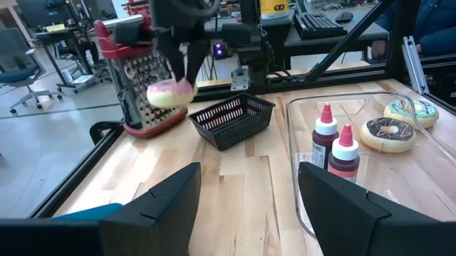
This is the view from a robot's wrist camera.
The depth of the red-handled grater relative to the donut, from the camera's perspective: farther.
Compared with the red-handled grater, the jaws are further to the right in the image.
Best lateral move for the gripper to clear the donut: right.
